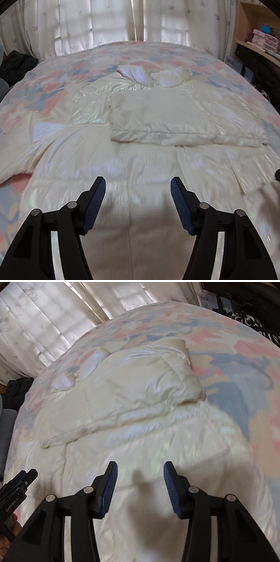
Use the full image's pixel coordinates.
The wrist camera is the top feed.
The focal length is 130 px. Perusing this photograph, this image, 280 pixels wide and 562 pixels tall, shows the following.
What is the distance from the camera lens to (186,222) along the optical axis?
2.78 inches

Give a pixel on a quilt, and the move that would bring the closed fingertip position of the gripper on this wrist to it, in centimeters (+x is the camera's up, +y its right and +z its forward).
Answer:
[55, 75], offset (37.3, -42.0, 38.3)

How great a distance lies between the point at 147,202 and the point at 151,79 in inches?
12.46

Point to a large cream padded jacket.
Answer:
[137,133]

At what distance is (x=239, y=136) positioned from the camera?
215 mm

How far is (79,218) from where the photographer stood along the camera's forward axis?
0.063m

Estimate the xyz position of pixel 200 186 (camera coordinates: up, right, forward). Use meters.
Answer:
(-0.068, 0.091, 0.173)

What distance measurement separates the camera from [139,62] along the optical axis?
0.530m

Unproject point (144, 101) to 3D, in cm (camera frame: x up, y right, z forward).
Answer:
(7.7, 1.0, 25.8)

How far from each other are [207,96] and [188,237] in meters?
0.306

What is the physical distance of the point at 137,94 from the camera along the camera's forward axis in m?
0.277

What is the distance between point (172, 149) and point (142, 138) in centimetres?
5.3

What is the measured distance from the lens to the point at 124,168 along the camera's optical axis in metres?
0.188

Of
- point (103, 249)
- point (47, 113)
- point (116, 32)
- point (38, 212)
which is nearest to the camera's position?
point (38, 212)

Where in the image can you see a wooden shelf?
(266, 43)

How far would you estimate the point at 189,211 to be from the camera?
0.070m

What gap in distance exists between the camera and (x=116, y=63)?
0.535m

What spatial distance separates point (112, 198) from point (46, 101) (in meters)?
0.435

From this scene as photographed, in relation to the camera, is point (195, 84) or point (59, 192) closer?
point (59, 192)

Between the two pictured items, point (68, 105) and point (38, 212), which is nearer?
point (38, 212)
